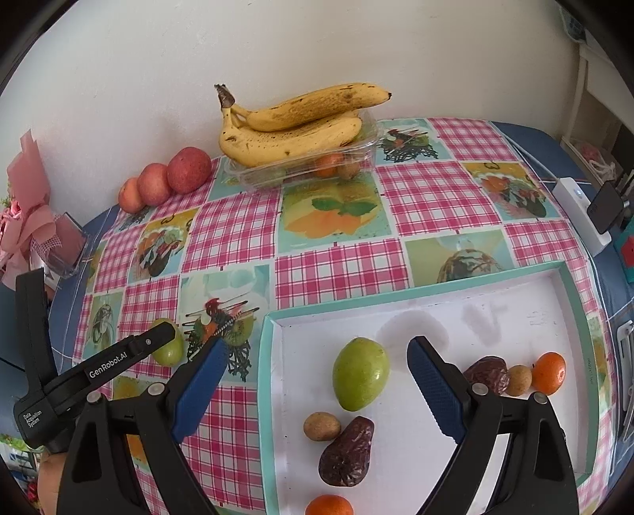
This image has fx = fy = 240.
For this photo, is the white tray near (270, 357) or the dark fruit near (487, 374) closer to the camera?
The dark fruit.
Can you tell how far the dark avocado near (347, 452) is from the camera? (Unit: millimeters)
Approximately 125 mm.
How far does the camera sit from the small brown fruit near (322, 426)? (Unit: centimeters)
Approximately 14.2 cm.
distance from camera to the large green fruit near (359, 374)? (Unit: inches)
Approximately 5.7 in.
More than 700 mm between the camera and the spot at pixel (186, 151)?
No.
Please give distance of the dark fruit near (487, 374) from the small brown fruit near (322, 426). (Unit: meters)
Approximately 0.120 m.
